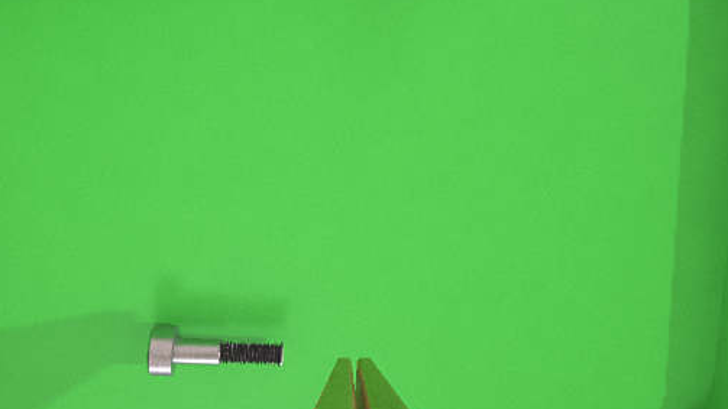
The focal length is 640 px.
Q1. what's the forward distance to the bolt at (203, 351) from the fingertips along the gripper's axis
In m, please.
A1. Roughly 0.028 meters ahead of the tips.

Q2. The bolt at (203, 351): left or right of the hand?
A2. Pretty sure it's left.

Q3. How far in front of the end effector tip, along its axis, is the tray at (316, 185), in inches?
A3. 1.5 inches ahead.

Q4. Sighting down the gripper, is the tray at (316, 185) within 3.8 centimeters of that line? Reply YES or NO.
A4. YES

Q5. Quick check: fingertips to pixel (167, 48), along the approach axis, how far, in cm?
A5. Pixel (167, 48) is 3.7 centimeters ahead.

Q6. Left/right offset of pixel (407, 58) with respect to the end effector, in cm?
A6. Something like 1.2 centimeters to the right.

